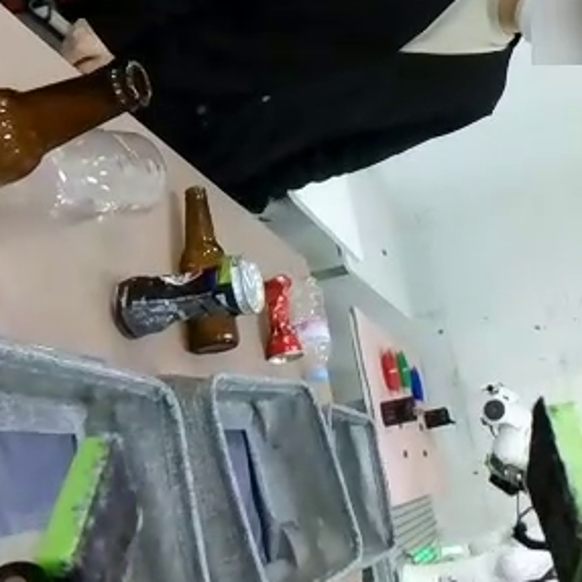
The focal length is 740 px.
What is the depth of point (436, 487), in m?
2.738
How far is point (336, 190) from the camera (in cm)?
186.9
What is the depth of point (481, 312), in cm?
355.6
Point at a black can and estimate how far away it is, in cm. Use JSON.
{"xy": [182, 298], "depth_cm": 64.5}
